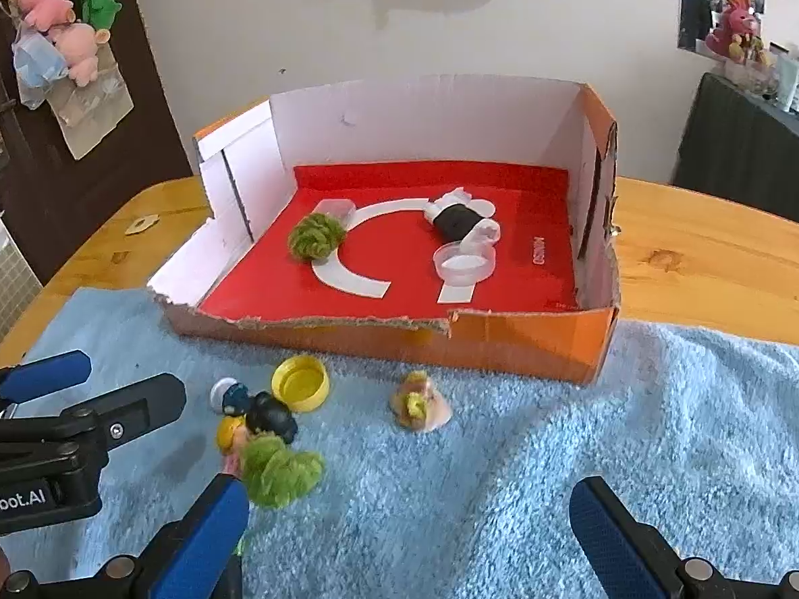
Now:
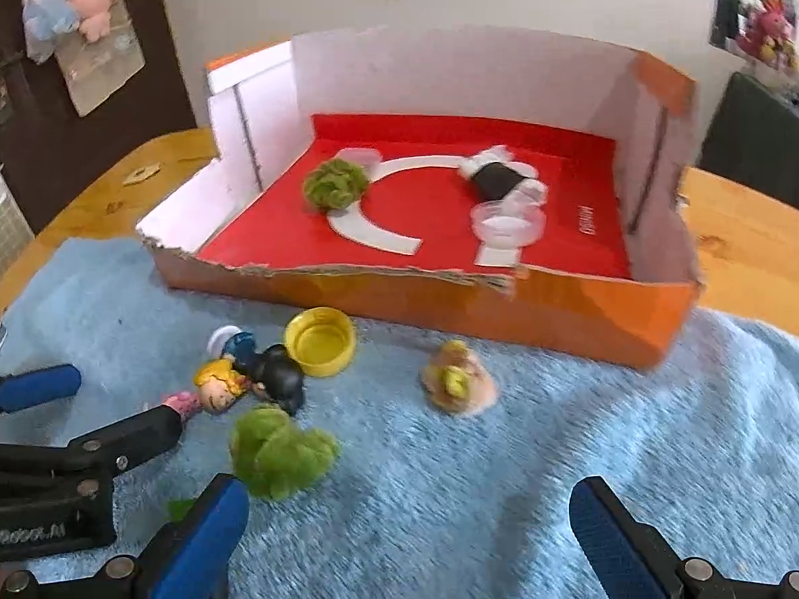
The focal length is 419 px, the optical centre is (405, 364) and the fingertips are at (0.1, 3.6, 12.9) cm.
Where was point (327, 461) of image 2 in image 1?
[317, 474]
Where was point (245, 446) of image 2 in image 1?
[252, 468]
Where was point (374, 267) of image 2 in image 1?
[343, 318]
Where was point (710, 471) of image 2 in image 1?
[644, 467]
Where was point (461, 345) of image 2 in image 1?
[422, 374]
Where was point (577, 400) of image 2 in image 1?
[520, 413]
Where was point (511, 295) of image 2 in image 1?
[449, 336]
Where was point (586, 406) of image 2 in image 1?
[527, 418]
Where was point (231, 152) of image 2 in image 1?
[223, 211]
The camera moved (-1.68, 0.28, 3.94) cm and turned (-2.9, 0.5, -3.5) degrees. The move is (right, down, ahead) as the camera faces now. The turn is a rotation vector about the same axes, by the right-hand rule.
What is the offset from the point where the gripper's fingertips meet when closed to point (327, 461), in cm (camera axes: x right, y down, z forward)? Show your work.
Same point in image 1: (317, 474)
Lens distortion: too large to triangulate
Depth by eye ≈ 14.6 cm
Right of the camera = (x - centre x) × depth / focal length = (327 - 405) × 14.6 / 419 = -2.7 cm
Down from the camera = (y - centre y) × depth / focal length = (461 - 364) × 14.6 / 419 = 3.4 cm
From the fingertips = (right, down, depth) - fingertips = (-2.7, 3.4, 14.6) - (0.1, 3.6, 12.9) = (-2.8, -0.2, 1.7) cm
Between the fingers? no
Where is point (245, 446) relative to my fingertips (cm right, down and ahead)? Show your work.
Same point in image 1: (252, 468)
Lens distortion: too large to triangulate
Depth by eye ≈ 13.4 cm
Right of the camera ≈ -5.5 cm
Down from the camera ≈ 2.8 cm
From the fingertips = (right, down, depth) - fingertips = (-5.5, 2.8, 13.4) - (0.1, 3.6, 12.9) = (-5.6, -0.8, 0.5) cm
Between the fingers? no
